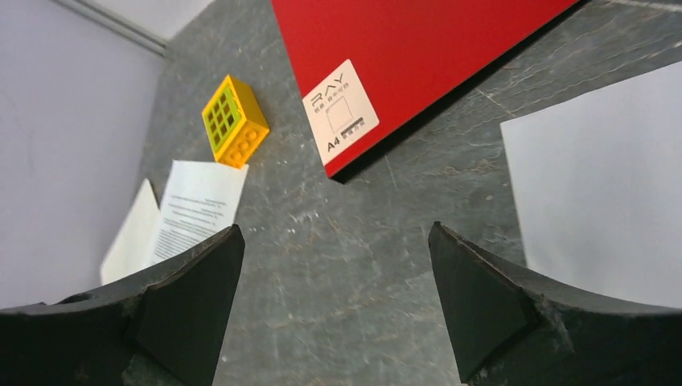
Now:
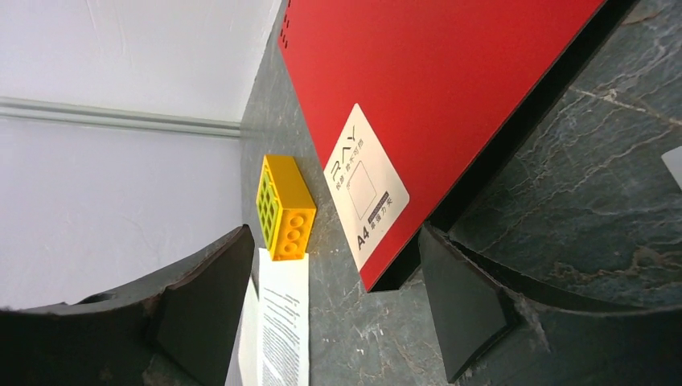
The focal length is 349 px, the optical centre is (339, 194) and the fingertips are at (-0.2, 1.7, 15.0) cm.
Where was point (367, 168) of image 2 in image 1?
[348, 101]
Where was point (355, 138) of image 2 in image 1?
[341, 81]
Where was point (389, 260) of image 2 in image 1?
[351, 159]
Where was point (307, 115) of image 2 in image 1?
[294, 56]
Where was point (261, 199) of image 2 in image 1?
[214, 110]
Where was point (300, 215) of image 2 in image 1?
[255, 131]
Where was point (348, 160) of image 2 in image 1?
[331, 94]
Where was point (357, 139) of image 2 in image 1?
[343, 82]
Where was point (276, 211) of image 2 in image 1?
[236, 121]
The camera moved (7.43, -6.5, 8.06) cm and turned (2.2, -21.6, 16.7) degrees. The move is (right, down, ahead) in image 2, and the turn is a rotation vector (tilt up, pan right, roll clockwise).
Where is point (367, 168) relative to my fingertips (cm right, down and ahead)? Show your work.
Same point in image 1: (348, 101)
Lens distortion: small
With the camera's turn undone = (348, 101) rotated by (-2.2, 21.6, -16.7) degrees = (457, 91)
Shift in x = 457 − 367 = 90 px
Pixels from centre = 457 − 339 = 118 px
Depth = (focal length × move right − pixels from centre × move ahead) / shift = (349 × 7.43 − 118 × 8.06) / 90 = (2593.07 − 951.08) / 90 = 1641.99 / 90 = 18.2 cm
Right of the camera = (x − centre x) × depth / focal length = (367 − 339) × 18.2 / 349 = 1.5 cm
Down from the camera = (y − centre y) × depth / focal length = (168 − 194) × 18.2 / 349 = -1.4 cm
From the fingertips = (right, down, depth) − fingertips = (1.5, -1.4, 18.2) − (-0.2, 1.7, 15.0) = (1.7, -3.1, 3.2) cm
Between the fingers? no
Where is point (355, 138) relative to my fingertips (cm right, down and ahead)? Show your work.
Same point in image 1: (341, 81)
Lens distortion: small
With the camera's turn undone = (341, 81) rotated by (-2.2, 21.6, -16.7) degrees = (443, 74)
Shift in x = 443 − 355 = 88 px
Pixels from centre = 443 − 339 = 104 px
Depth = (focal length × move right − pixels from centre × move ahead) / shift = (349 × 7.43 − 104 × 8.06) / 88 = (2593.07 − 838.24) / 88 = 1754.83 / 88 = 19.9 cm
Right of the camera = (x − centre x) × depth / focal length = (355 − 339) × 19.9 / 349 = 0.9 cm
Down from the camera = (y − centre y) × depth / focal length = (138 − 194) × 19.9 / 349 = -3.2 cm
From the fingertips = (right, down, depth) − fingertips = (0.9, -3.2, 19.9) − (-0.2, 1.7, 15.0) = (1.1, -4.9, 4.9) cm
Between the fingers? no
